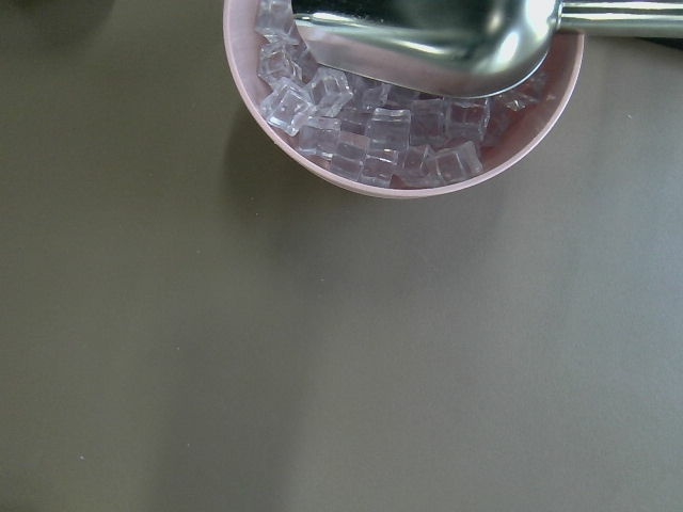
How far away from the viewer does point <249, 420> sit in centimetres? Format: JSON -> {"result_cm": 33.7}
Let me check the distance from point <433, 476> to point <616, 308>. Use centimetres. Format: JSON -> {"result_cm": 17.5}
What's the camera depth reading for point <21, 261> in centimetres? Format: JSON -> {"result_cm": 34.7}
Let me know the depth of point <616, 308>. Use centimetres. Format: JSON -> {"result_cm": 35.2}
Could you estimate how far point <127, 43> is from the camera in centimetres? Format: JSON -> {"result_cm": 36.8}
How far into the scene is point <433, 476>, counting from the camera in centimetres? Format: JSON -> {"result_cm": 33.5}
From where this photo was taken, how far away is point <657, 67> in centimetres? Format: JSON -> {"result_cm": 37.5}
Check whether the distance from the camera to point <94, 139> exceeds 16 centimetres. Format: JSON -> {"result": true}
